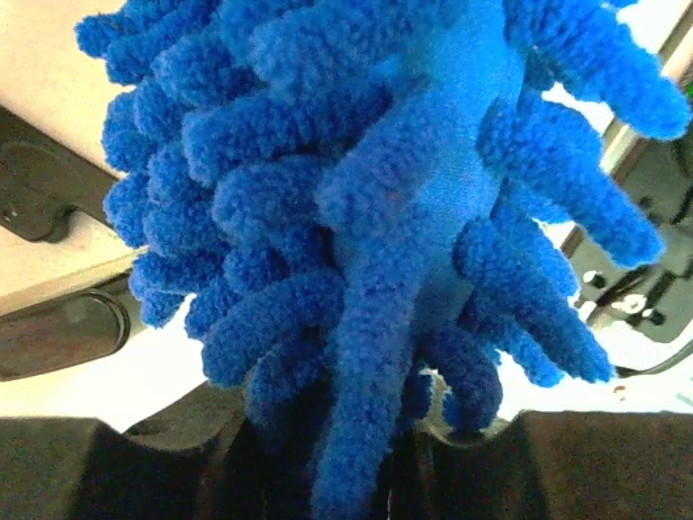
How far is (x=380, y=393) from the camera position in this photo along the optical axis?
71mm

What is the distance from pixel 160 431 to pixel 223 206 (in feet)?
0.11

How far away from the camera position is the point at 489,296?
0.261ft

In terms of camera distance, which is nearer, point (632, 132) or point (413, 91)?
point (413, 91)

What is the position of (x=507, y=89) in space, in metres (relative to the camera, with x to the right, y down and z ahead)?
(0.023, -0.024, 0.075)

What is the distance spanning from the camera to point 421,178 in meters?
0.07

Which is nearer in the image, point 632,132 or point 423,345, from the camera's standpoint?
point 423,345

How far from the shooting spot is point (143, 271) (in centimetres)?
9.1

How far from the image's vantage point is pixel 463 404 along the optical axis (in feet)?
0.26

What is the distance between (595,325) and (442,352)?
20.1cm

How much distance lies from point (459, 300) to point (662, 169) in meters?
0.20

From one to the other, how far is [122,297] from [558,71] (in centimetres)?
17.0

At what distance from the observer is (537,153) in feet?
0.24

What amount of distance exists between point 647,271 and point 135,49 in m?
0.24

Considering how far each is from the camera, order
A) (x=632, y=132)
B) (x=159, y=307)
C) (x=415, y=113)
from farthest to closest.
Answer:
(x=632, y=132) → (x=159, y=307) → (x=415, y=113)

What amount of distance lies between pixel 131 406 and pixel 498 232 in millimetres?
235

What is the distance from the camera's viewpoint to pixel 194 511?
0.175 ft

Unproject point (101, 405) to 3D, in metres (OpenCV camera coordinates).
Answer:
(-0.125, 0.074, 0.256)

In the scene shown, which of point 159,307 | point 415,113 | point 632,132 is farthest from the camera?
point 632,132

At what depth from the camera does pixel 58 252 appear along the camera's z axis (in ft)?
0.78

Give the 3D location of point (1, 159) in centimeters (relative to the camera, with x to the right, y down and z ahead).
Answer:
(-15.1, -4.4, 22.0)

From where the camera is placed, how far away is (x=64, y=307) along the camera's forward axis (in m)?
0.19
